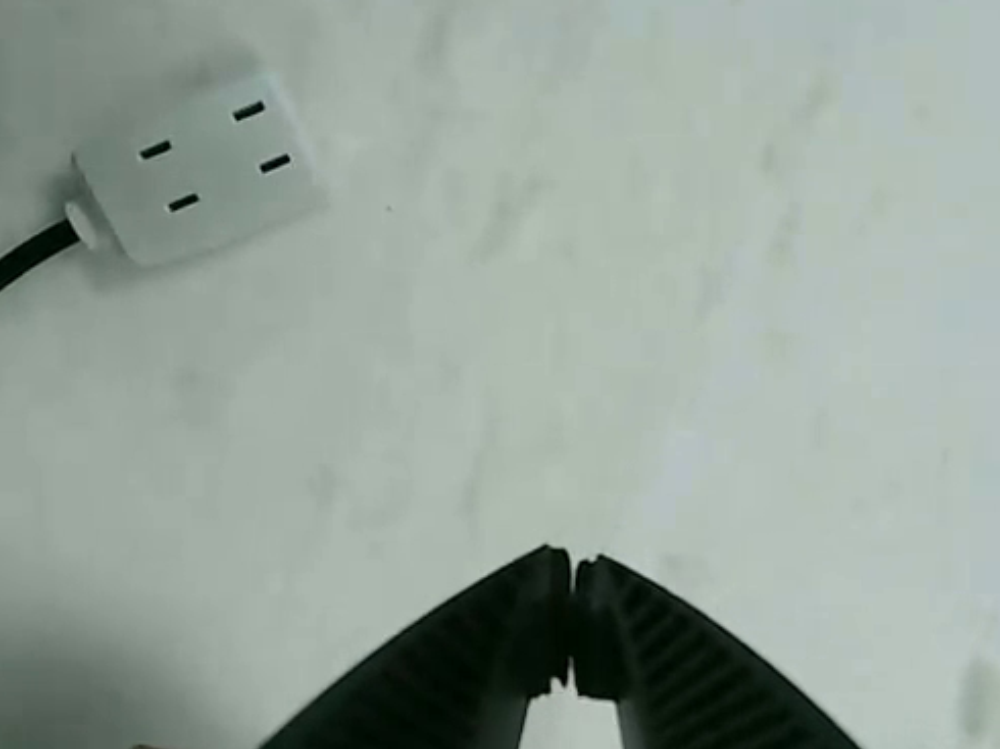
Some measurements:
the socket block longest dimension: 5 cm.
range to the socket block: 20 cm.
